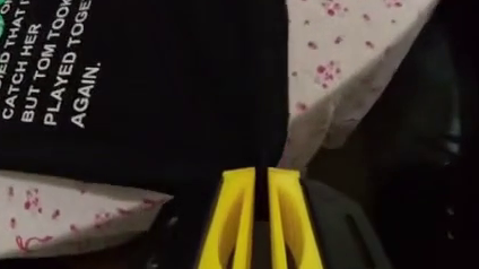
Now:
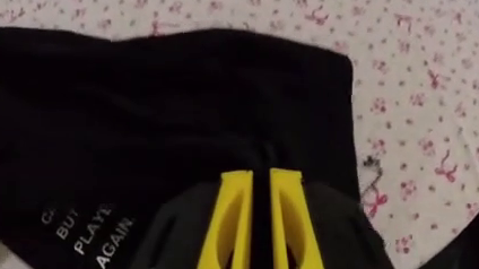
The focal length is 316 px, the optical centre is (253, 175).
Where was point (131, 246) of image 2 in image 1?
[105, 94]
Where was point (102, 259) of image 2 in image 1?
[78, 122]
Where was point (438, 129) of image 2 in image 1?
out of view
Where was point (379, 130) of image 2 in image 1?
out of view
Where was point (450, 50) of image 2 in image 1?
out of view
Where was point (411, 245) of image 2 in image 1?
out of view
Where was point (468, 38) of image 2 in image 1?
out of view
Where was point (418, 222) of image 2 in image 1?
out of view
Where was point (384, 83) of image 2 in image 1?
out of view
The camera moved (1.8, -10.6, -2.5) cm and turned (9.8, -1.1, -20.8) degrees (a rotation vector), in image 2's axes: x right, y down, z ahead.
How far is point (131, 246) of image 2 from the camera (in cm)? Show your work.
Same point in image 1: (105, 94)
Lens distortion: too large to triangulate
Depth ≈ 23.0 cm
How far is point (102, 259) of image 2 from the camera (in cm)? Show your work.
Same point in image 1: (78, 122)
Lens distortion: too large to triangulate
Depth ≈ 22.5 cm
